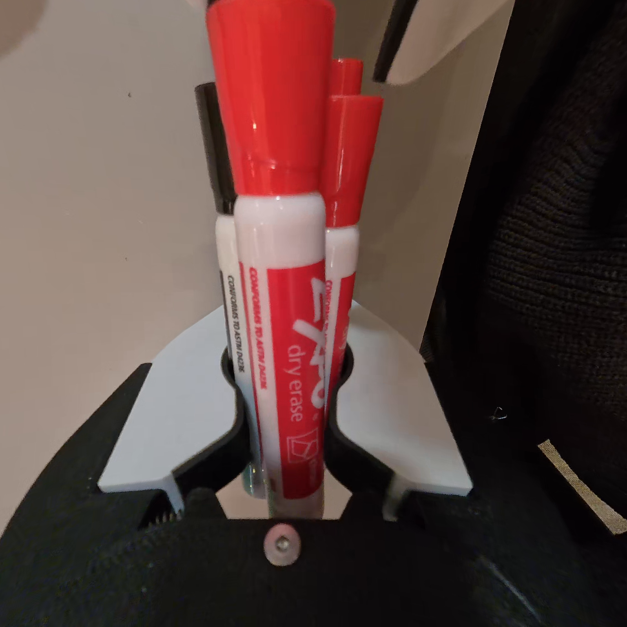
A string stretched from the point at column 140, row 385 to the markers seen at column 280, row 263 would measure 56 millimeters.
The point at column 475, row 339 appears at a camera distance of 231 millimeters.
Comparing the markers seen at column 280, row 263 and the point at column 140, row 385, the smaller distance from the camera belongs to the markers seen at column 280, row 263.
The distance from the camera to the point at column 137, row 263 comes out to 145 millimeters.
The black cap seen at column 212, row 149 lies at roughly 64 millimeters from the camera.
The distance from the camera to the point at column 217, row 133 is 63 millimeters.
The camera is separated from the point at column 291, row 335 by 63 millimeters.
